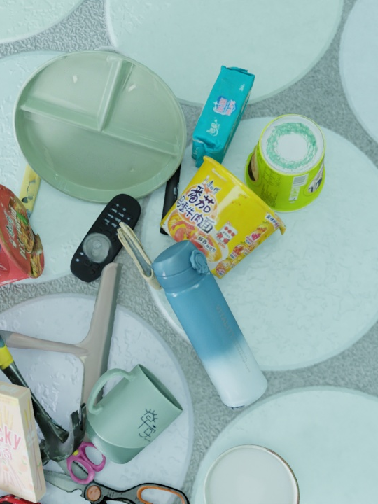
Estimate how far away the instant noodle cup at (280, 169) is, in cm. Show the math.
Opposite edges: (285, 114), (285, 211)
Actual size across the line of sight ≈ 12.7 cm
Apparent size = 211 - 114 = 97 px
Focal length ≈ 640 px
Depth = focal length · actual size / apparent size = 640 · 12.7 / 97 = 83.8 cm
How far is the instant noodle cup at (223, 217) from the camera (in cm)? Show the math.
Opposite edges: (203, 158), (286, 229)
Actual size across the line of sight ≈ 14.2 cm
Apparent size = √((286 - 203)² + (229 - 158)²) = 109 px
Depth = focal length · actual size / apparent size = 640 · 14.2 / 109 = 83.4 cm
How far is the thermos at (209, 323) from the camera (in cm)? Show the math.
Opposite edges: (170, 246), (249, 404)
Actual size across the line of sight ≈ 21.7 cm
Apparent size = √((249 - 170)² + (404 - 246)²) = 177 px
Depth = focal length · actual size / apparent size = 640 · 21.7 / 177 = 78.5 cm
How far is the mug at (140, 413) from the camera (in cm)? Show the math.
Opposite edges: (91, 442), (158, 379)
Actual size across the line of sight ≈ 11.6 cm
Apparent size = √((158 - 91)² + (442 - 379)²) = 92 px
Depth = focal length · actual size / apparent size = 640 · 11.6 / 92 = 80.7 cm
